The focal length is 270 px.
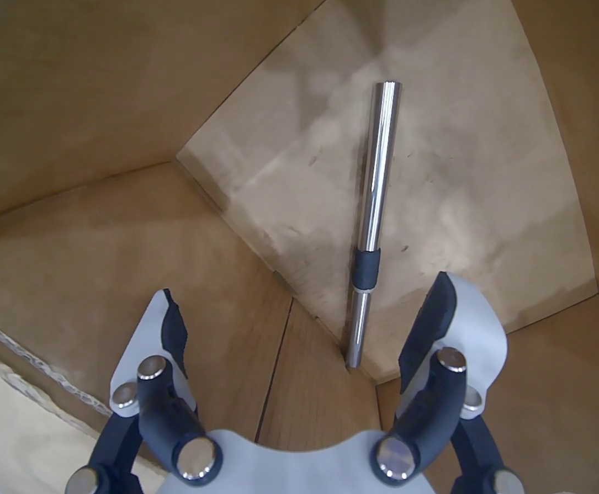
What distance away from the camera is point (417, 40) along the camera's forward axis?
15.9 centimetres

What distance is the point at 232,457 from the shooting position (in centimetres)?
5.7

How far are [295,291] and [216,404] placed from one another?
4.97 inches

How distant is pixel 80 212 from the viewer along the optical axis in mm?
127

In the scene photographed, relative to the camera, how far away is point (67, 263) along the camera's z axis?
111mm

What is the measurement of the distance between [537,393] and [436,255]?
129 mm

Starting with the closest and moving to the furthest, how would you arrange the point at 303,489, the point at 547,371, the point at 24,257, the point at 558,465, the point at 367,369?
the point at 303,489 → the point at 24,257 → the point at 558,465 → the point at 547,371 → the point at 367,369

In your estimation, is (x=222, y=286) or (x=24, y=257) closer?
(x=24, y=257)

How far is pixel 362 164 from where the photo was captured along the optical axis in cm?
19.3

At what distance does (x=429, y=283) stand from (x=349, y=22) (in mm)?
196

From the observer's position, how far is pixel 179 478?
55 millimetres

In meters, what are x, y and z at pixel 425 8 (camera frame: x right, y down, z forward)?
(0.072, -0.138, 0.153)

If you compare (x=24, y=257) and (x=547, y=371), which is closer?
(x=24, y=257)

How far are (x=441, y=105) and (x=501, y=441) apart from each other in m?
0.239

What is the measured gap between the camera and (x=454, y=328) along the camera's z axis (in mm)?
80

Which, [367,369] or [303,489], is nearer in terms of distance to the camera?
[303,489]

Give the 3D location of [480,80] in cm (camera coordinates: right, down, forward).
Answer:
(11.1, -10.3, 16.3)

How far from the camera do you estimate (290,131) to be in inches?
7.45

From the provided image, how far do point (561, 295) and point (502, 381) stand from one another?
0.092m

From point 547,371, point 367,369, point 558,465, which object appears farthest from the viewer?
point 367,369

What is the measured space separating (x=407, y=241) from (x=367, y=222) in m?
0.043

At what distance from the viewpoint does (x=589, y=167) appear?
15.6cm

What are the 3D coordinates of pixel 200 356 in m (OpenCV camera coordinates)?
(-0.052, 0.058, 0.135)
